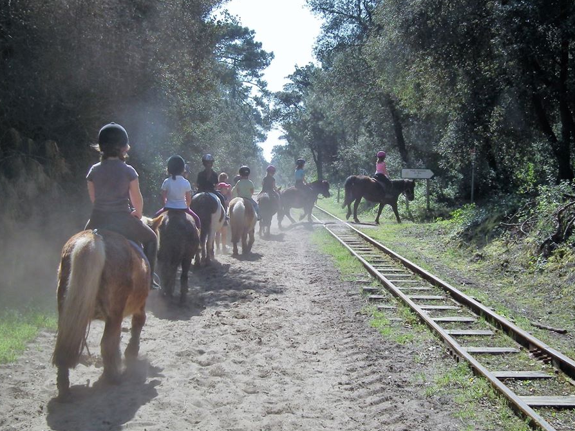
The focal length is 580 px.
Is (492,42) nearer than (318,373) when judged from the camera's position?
No

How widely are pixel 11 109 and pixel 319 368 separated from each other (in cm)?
766

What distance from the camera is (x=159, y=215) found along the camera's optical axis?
10.1 metres

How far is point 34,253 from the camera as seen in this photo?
10.4m

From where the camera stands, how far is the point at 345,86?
35110mm

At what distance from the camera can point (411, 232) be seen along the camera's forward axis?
67.9 feet

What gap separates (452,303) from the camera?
9.64 metres

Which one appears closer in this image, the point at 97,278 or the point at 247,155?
the point at 97,278

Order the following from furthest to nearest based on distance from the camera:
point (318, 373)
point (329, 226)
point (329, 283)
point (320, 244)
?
point (329, 226) → point (320, 244) → point (329, 283) → point (318, 373)

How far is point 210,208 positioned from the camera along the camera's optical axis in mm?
12437

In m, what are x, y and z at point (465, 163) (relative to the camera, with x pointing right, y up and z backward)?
(6.50, 1.91, -20.94)

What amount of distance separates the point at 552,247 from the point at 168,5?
35.4 ft

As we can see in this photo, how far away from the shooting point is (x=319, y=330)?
814cm

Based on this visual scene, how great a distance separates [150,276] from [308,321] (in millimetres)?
2927

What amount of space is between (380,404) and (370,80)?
98.9ft

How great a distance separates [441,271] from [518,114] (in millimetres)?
5680

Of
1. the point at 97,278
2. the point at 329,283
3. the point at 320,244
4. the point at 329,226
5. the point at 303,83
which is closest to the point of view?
the point at 97,278

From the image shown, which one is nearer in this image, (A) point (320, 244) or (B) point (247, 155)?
(A) point (320, 244)

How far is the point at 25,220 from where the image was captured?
10.3 metres

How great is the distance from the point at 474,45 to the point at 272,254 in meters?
8.12

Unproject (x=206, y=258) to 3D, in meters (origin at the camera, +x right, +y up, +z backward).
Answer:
(-1.88, -0.99, -13.35)

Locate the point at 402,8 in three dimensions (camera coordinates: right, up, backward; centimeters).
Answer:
(359, 647, -1796)

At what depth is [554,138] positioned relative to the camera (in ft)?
50.3
